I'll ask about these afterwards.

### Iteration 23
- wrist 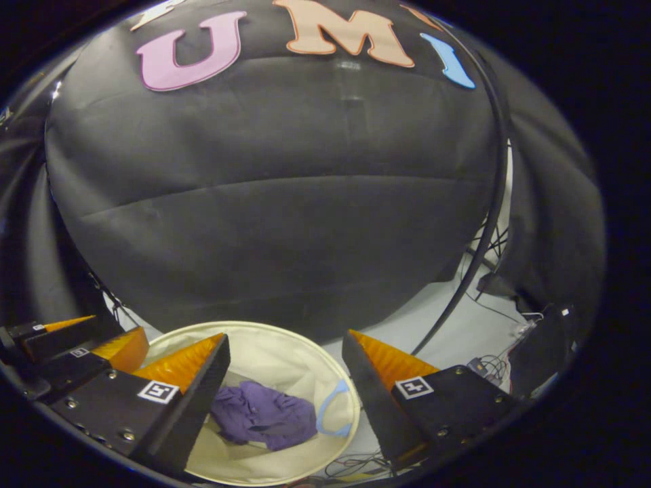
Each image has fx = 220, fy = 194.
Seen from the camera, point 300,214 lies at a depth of 489 mm.
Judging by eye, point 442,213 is 634 mm from the camera.
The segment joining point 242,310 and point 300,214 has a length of 393 mm.
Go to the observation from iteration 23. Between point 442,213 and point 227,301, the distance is 744 mm.

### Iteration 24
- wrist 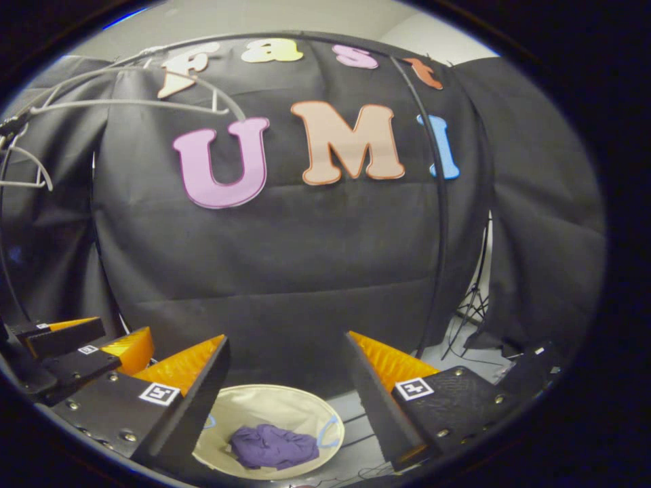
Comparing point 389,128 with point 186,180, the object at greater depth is point 389,128.
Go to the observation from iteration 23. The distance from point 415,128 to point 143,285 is 877 mm.
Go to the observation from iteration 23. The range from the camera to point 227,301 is 562 mm.
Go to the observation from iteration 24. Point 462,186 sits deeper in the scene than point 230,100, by 459 mm.
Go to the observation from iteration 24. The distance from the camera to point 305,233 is 617 mm.
